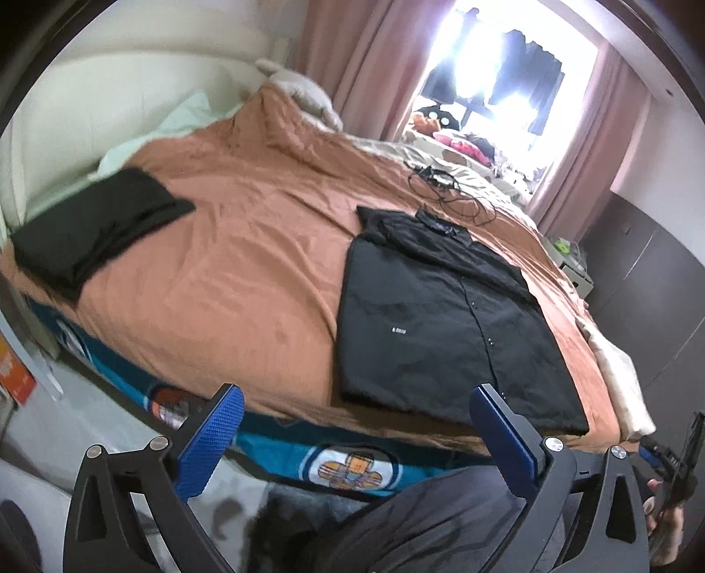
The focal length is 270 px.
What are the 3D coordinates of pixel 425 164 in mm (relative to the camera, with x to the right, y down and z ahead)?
(399, -774, 1298)

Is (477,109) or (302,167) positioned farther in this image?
(477,109)

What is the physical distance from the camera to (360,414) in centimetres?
28.1

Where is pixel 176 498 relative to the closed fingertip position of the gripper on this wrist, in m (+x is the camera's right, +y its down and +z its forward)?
(-0.042, 0.011, -0.088)

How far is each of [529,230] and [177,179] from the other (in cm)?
136.8

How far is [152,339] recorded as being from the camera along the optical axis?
247 mm

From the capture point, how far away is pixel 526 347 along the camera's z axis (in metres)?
0.44

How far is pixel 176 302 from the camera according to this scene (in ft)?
0.94

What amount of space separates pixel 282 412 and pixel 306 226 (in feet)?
1.23

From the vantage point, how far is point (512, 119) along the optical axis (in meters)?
1.65

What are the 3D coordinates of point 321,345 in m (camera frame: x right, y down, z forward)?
(-0.037, 0.046, 0.320)

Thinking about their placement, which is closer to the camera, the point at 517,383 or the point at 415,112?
the point at 517,383

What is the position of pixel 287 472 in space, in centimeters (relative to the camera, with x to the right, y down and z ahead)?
(-11.3, 28.8, 40.1)

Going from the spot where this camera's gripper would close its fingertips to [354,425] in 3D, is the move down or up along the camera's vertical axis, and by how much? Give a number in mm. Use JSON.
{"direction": "down", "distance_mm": 98}

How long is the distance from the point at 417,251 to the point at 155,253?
501 mm

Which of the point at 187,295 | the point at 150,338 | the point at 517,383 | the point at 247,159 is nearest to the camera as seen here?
the point at 150,338

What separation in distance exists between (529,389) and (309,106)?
1.29 m

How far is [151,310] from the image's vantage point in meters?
0.27

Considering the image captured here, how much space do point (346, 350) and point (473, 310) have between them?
29.6 cm

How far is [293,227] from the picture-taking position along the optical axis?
506 millimetres

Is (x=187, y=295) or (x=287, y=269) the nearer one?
(x=187, y=295)

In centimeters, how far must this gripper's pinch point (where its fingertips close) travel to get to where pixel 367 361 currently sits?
17.0

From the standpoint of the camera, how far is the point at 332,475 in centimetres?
40.3

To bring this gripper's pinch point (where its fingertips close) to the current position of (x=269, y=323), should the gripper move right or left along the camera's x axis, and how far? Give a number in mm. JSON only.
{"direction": "left", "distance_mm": 100}

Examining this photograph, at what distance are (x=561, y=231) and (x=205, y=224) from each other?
231.7 cm

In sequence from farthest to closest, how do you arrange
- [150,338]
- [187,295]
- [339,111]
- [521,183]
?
[521,183] > [339,111] > [187,295] > [150,338]

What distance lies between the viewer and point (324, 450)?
0.39 metres
